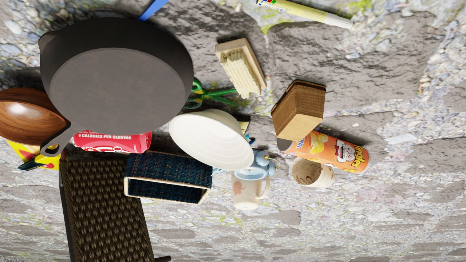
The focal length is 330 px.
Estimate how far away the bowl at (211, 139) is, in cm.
65.4
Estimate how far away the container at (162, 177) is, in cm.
77.6
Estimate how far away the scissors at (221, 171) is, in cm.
74.3
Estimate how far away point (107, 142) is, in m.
0.640
